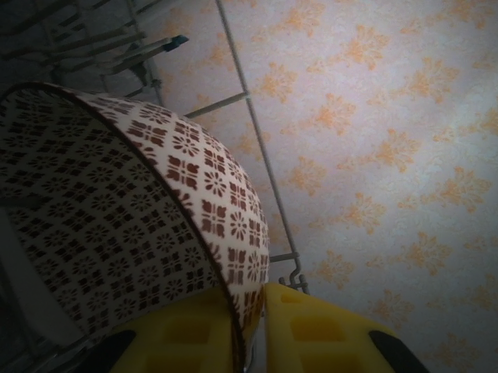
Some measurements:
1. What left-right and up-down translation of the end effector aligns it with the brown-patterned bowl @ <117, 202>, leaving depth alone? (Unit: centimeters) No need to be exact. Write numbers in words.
six centimetres to the left, zero centimetres up
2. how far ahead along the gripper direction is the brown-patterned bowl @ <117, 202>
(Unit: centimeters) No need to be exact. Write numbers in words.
five centimetres
